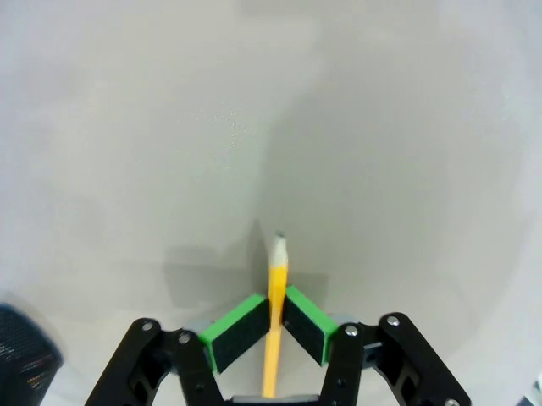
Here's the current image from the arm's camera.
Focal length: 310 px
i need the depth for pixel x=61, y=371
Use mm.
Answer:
~206 mm
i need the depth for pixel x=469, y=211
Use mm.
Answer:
~133 mm
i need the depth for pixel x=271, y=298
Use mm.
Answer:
~145 mm
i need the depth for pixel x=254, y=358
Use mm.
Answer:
~179 mm
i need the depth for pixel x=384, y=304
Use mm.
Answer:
~158 mm
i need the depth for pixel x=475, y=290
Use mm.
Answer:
~156 mm
